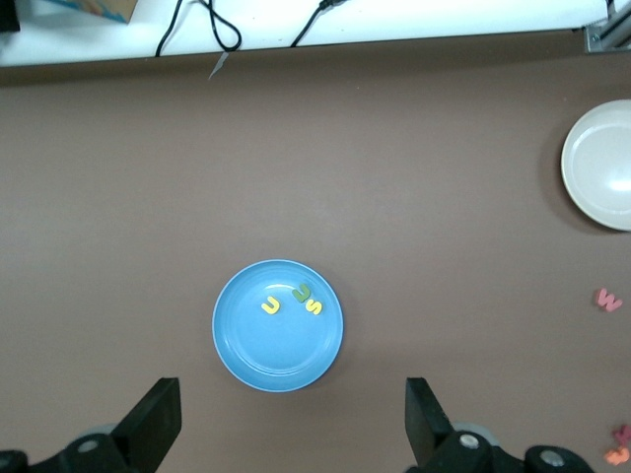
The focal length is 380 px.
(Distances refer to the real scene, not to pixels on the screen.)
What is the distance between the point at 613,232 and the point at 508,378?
0.919 feet

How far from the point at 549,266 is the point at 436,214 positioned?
19.1 centimetres

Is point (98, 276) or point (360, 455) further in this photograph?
point (98, 276)

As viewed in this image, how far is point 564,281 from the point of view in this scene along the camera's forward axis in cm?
58.3

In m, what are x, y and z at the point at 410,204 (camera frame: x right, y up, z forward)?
(0.145, 0.058, 0.602)

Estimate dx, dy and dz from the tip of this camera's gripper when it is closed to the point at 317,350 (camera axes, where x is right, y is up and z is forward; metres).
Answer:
(0.009, -0.105, 0.419)

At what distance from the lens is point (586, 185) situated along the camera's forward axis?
0.585 m

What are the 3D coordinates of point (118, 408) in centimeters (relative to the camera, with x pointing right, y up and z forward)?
(-31.5, -26.4, 59.7)

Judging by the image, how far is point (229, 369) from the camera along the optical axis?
0.571 m

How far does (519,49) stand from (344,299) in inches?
19.37

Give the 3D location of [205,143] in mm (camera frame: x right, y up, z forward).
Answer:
(-185, 160, 625)

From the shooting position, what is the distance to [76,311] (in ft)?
2.009

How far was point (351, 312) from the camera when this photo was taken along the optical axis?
0.593 meters

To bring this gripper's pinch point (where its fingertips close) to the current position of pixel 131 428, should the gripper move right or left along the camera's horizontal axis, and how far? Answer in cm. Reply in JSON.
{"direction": "left", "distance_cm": 4.6}

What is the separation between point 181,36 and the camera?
64.4 cm

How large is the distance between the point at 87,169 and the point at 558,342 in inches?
31.46

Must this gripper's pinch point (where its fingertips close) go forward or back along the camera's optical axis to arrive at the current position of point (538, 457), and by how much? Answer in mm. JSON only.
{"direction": "back", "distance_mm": 69}

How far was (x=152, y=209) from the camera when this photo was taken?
0.620 metres

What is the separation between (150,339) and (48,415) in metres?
0.201

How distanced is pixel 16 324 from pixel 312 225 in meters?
0.507

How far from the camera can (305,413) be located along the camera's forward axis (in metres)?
0.584

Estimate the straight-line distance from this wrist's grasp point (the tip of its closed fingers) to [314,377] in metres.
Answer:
0.423

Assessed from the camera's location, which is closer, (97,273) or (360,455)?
(360,455)

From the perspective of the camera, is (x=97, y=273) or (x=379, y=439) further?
(x=97, y=273)

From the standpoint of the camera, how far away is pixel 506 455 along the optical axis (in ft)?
0.347
